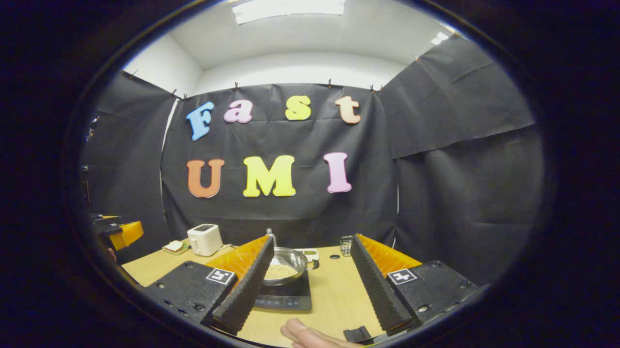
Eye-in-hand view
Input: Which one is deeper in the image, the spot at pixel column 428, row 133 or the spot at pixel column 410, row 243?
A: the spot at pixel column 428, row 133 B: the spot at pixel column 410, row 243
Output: B
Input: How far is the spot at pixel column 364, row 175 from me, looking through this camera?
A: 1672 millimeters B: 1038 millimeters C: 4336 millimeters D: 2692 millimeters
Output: B
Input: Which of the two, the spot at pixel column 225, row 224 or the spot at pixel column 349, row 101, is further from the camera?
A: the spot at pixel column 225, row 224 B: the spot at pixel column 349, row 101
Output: B
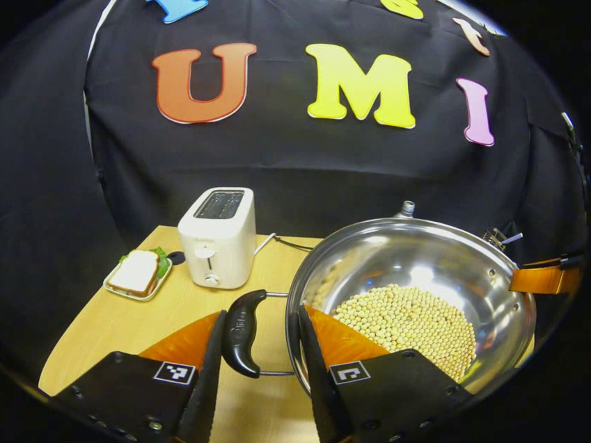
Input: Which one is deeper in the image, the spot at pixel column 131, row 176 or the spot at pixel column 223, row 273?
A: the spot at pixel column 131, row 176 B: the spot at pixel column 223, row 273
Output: A
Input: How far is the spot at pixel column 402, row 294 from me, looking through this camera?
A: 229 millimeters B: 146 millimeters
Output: A
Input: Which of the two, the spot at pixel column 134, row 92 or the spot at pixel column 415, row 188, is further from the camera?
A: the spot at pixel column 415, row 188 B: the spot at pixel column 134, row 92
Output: A
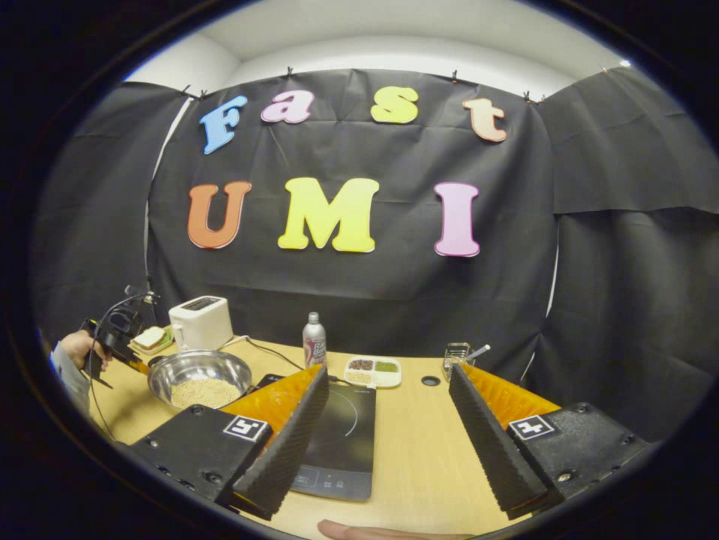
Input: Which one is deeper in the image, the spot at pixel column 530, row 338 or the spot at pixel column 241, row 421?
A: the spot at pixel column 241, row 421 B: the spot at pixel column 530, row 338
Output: B
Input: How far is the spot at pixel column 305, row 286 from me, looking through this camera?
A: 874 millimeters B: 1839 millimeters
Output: A
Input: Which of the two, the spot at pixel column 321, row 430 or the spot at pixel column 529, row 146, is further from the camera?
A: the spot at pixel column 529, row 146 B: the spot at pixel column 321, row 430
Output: A
